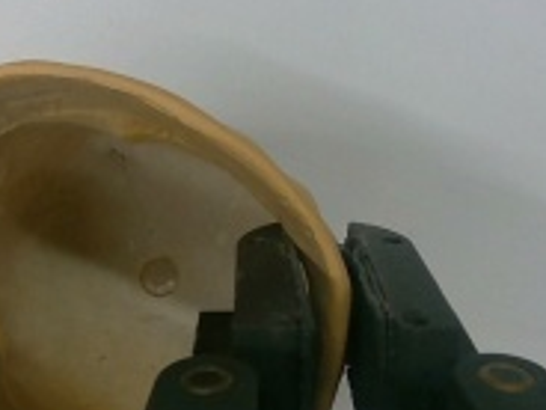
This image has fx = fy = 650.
Could you estimate how far the point at [307, 129] is from the camera?
A) 18.1 centimeters B) 39.7 centimeters C) 8.3 centimeters
A)
Checking: how far is the point at [526, 271] from the point at [48, 16]?
A) 3.5 centimeters B) 32.2 centimeters C) 7.3 centimeters D) 15.3 centimeters
D)
Tell me whether the point at [526, 271] is closer to the camera than the point at [431, 319].
A) No B) Yes
A)
